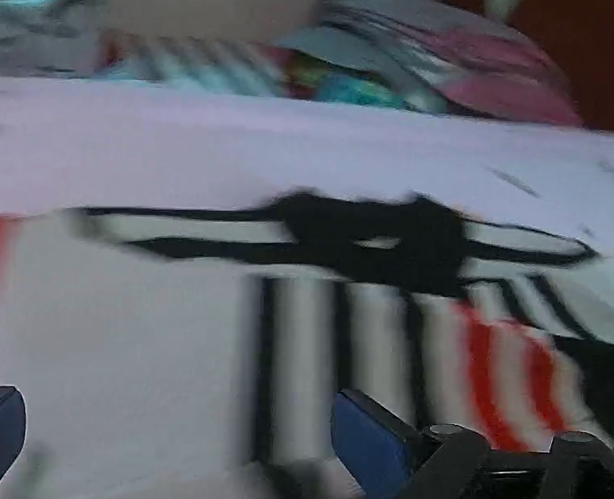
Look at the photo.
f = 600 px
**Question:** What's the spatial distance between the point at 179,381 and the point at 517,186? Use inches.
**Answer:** 16.3 inches

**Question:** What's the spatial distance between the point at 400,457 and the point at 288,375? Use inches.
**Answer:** 6.0 inches

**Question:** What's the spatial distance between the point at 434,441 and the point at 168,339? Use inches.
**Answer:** 6.9 inches

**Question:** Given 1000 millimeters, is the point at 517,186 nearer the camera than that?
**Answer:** Yes

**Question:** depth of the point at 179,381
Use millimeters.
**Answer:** 238 millimeters

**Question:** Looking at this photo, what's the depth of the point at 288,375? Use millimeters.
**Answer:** 257 millimeters

